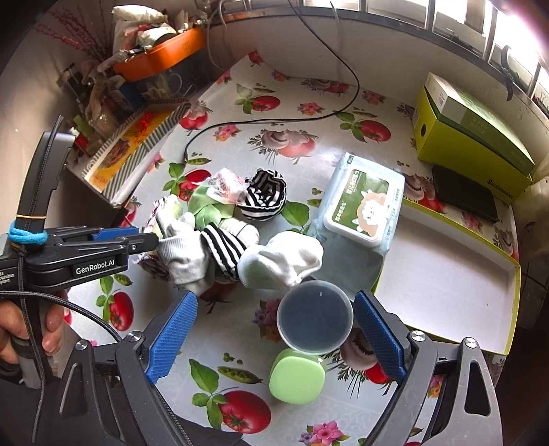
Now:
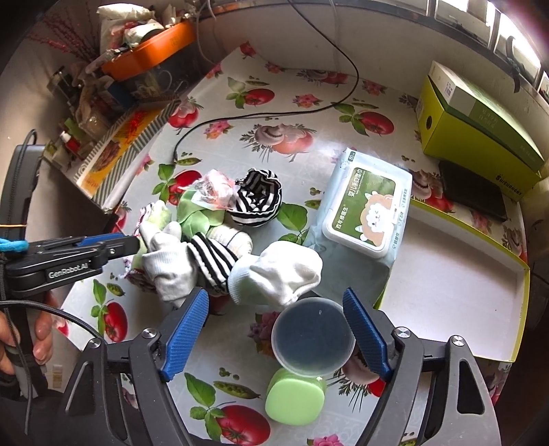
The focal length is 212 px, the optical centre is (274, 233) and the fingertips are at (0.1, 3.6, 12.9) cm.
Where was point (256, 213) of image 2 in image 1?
[264, 208]
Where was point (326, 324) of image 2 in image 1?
[326, 305]
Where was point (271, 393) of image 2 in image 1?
[275, 370]
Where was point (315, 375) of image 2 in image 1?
[316, 354]
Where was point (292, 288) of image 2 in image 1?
[296, 271]
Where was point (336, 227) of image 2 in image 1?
[336, 220]
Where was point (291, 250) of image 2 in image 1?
[296, 238]
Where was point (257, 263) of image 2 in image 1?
[266, 248]
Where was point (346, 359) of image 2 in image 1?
[343, 339]
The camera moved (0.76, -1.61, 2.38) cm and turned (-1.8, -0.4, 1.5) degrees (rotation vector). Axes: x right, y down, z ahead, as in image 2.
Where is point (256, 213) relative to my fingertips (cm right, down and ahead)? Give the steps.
Same point in image 1: (264, 208)
Lens distortion: small
Corrected for the turn = (264, 208) rotated by (1.8, 0.4, -1.5) degrees = (265, 201)
Parallax in y = 201 - 213 = -12 px
Pixels from centre = 201 - 233 = -32 px
Depth = (focal length * move down - pixels from centre * move ahead) / parallax = (212 * (-1.61) - (-32) * 2.38) / (-12) = (-341.32 - (-76.16)) / (-12) = -265.16 / (-12) = 22.1 cm
Right of the camera = (x - centre x) * depth / focal length = (256 - 274) * 22.1 / 212 = -1.9 cm
Down from the camera = (y - centre y) * depth / focal length = (213 - 233) * 22.1 / 212 = -2.1 cm
From the fingertips = (right, down, depth) - fingertips = (-1.9, -2.1, 22.1) - (0.1, 3.6, 12.9) = (-2.0, -5.7, 9.2) cm
Between the fingers? no
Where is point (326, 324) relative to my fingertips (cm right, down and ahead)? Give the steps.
Same point in image 1: (326, 305)
Lens distortion: too large to triangulate
Depth ≈ 15.8 cm
Right of the camera ≈ 4.3 cm
Down from the camera ≈ 7.5 cm
From the fingertips = (right, down, depth) - fingertips = (4.3, 7.5, 15.8) - (0.1, 3.6, 12.9) = (4.2, 3.9, 2.9) cm
Between the fingers? no
